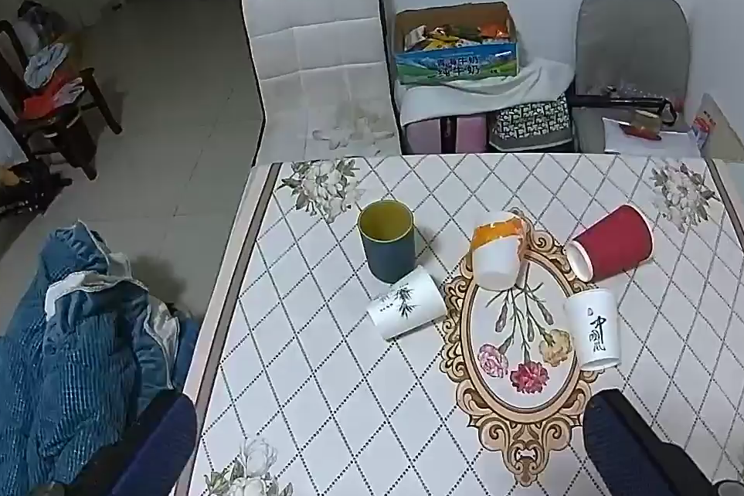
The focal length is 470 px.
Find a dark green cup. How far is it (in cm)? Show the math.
Position in the image: (386, 242)
Edges: (364, 247), (415, 234)
Size in the image = √((415 - 364)² + (247 - 234)²) = 53 px
Real size ≈ 6.5 cm
Distance from the camera = focal length × real size / size in the image = 470 × 6.5 / 53 = 57.6 cm
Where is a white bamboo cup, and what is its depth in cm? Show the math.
Position in the image: (408, 304)
Edges: (372, 321), (439, 288)
Size in the image = √((439 - 372)² + (321 - 288)²) = 75 px
Real size ≈ 8.8 cm
Distance from the camera = focal length × real size / size in the image = 470 × 8.8 / 75 = 55.1 cm
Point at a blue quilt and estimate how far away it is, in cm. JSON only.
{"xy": [52, 372], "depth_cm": 81.6}
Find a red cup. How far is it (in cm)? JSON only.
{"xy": [610, 242], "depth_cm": 57.5}
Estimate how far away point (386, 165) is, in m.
0.789
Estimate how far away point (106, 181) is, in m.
1.987
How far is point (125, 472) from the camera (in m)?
0.075
